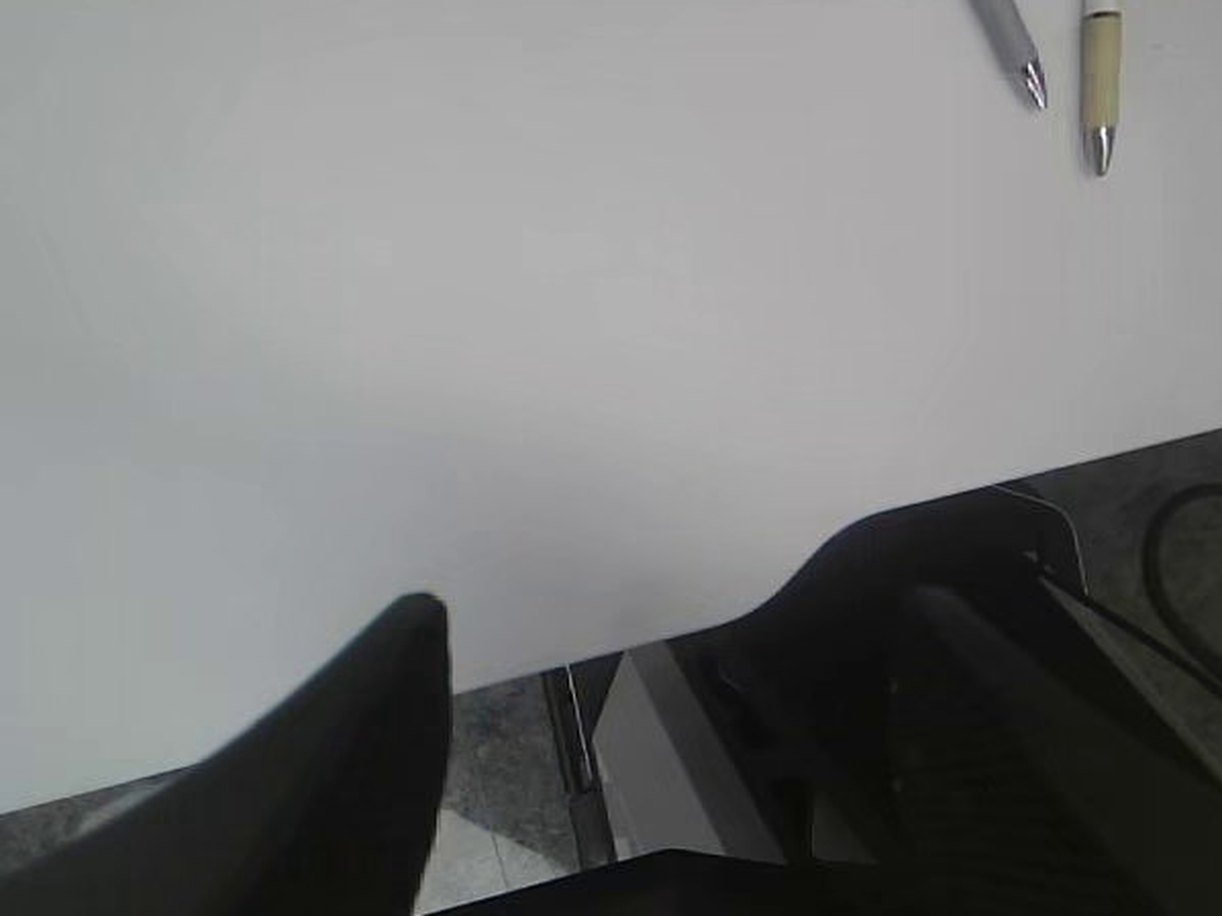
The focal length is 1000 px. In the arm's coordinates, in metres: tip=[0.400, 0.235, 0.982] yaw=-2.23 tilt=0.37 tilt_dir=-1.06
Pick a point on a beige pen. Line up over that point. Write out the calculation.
Beige pen: at (1098, 115)
Going straight down, the gripper lands at: (567, 474)
Error right in the image ≈ 0.182 m
Error up in the image ≈ 0.124 m
Image right, in the arm's axes = (cos(yaw), sin(yaw)) = (cos(-2.23), sin(-2.23)) = (-0.612, -0.790)
Image up, in the arm's axes = (-sin(yaw), cos(yaw)) = (0.790, -0.612)
Move = error right × image right + error up × image up = 0.182 × (-0.612, -0.790) + 0.124 × (0.790, -0.612) = (-0.013, -0.220) m
New position = tip + move = (0.400, 0.235) + (-0.013, -0.220) = (0.387, 0.015) m
Distance to move = √((-0.013)² + (-0.220)²) = 0.220 m
Lined up already (within 0.02 m)? 0.220 ≥ 0.02, so no
